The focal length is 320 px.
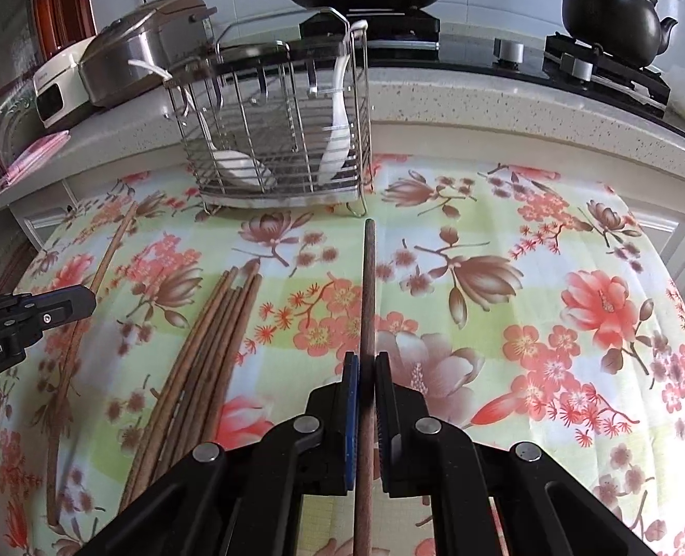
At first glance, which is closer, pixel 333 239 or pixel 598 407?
pixel 598 407

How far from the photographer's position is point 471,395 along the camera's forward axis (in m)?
0.159

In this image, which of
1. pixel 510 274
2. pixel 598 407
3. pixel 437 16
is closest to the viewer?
pixel 598 407

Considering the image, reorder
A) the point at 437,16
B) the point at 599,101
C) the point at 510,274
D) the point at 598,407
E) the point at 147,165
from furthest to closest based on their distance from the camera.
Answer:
1. the point at 437,16
2. the point at 147,165
3. the point at 599,101
4. the point at 510,274
5. the point at 598,407

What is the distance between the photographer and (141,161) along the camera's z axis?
0.355 metres

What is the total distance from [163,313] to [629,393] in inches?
13.49

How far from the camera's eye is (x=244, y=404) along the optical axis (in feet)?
0.557

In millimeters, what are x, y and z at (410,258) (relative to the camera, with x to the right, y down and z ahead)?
(50, -15, 233)

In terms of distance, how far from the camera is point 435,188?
0.290m

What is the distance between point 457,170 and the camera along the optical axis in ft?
1.034

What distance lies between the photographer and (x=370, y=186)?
303 millimetres

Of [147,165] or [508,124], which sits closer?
[508,124]

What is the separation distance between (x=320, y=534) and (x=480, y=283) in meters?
0.188

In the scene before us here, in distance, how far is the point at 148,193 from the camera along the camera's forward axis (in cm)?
36.4

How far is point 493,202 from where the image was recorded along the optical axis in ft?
0.894

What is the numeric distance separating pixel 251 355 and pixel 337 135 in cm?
17.3

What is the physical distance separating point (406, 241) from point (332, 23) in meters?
0.379

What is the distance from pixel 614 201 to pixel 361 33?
334mm

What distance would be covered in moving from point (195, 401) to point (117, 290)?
158 millimetres

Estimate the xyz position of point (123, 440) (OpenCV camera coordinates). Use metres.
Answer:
(-0.147, 0.104, 0.154)

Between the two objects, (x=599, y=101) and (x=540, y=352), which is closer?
(x=540, y=352)

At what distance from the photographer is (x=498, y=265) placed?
0.220 meters

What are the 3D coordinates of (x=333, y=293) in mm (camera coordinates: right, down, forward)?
(-6, 10, 219)
